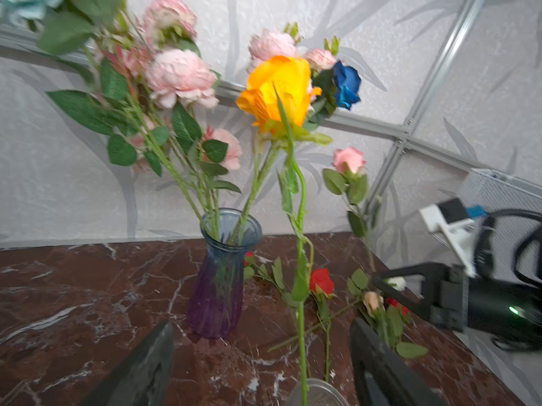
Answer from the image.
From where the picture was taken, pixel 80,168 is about 0.48m away.
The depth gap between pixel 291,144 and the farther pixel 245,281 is 0.37m.
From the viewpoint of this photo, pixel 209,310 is 0.39m away.
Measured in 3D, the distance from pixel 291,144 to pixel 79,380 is 0.44m.
